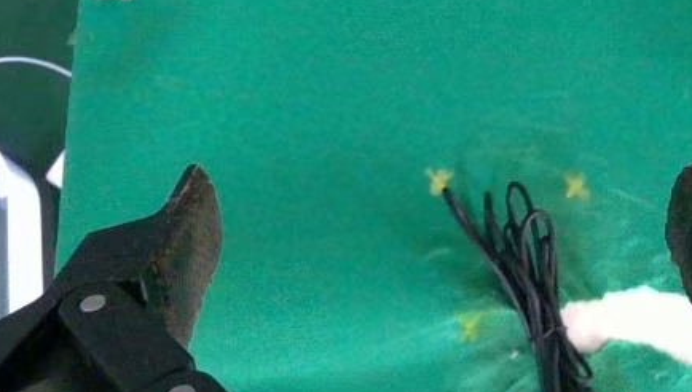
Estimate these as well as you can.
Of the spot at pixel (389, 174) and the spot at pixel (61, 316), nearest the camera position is the spot at pixel (61, 316).
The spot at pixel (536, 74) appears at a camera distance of 36.3 cm.
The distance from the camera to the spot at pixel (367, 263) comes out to 33.6 cm.
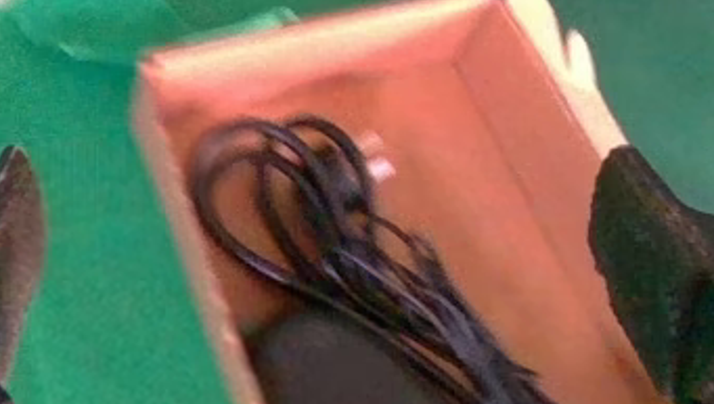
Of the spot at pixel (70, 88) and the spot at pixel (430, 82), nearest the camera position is the spot at pixel (70, 88).
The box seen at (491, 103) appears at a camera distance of 47.8 cm.
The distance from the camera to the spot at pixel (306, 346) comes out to 38.7 cm.
